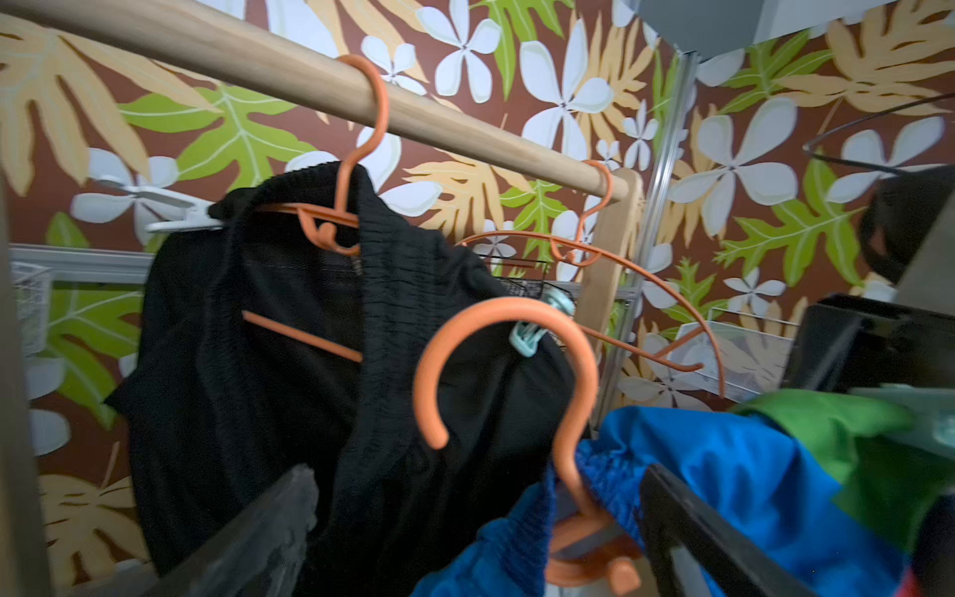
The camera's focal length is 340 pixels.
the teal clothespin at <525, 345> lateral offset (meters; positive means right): 0.024
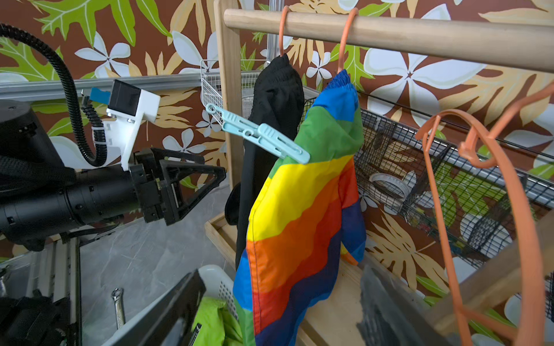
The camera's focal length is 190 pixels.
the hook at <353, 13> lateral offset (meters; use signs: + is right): 0.084
